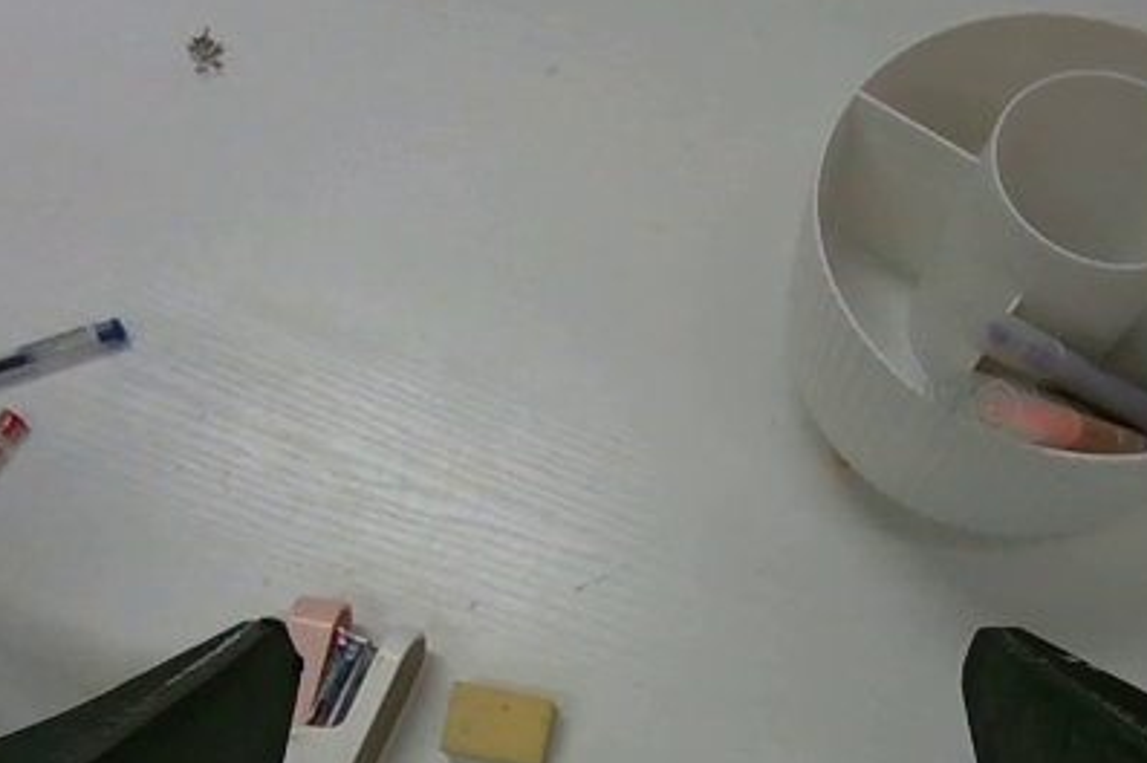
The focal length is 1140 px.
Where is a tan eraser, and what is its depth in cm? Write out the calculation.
Location: (495, 723)
Opposite edges: (446, 716), (551, 734)
Apparent span = sqrt((551 - 446)^2 + (734 - 716)^2) = 107 px
True span: about 3.3 cm
Depth = focal length * true span / apparent span = 1140 * 3.3 / 107 = 35.2 cm
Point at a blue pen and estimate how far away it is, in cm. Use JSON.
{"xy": [85, 342], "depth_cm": 40.7}
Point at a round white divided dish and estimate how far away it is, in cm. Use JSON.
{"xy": [905, 145], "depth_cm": 32.4}
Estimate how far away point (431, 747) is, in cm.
36.1
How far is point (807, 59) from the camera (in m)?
0.45
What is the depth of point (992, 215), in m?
0.30
